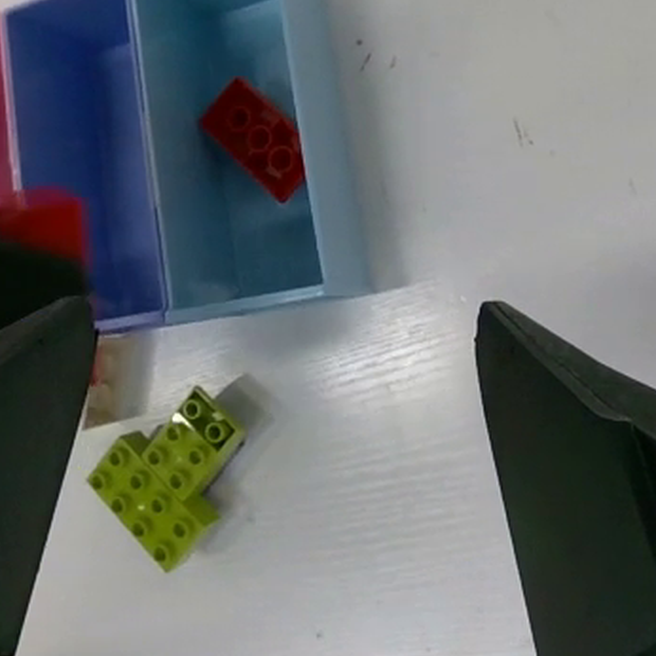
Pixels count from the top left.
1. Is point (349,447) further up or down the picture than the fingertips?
down
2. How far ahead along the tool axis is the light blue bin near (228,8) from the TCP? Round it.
10 inches
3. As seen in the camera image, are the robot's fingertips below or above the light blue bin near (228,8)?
below
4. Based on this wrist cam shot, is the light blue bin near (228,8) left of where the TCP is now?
yes
